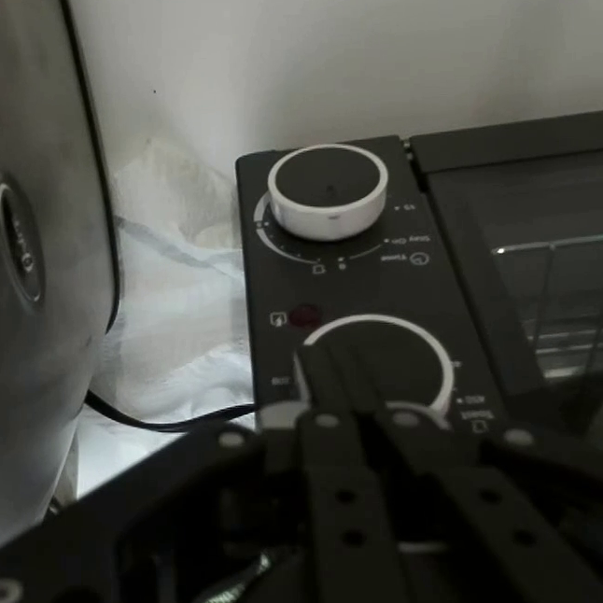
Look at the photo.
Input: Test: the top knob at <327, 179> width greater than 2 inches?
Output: nope
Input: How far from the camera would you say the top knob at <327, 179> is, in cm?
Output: 24.1 centimeters
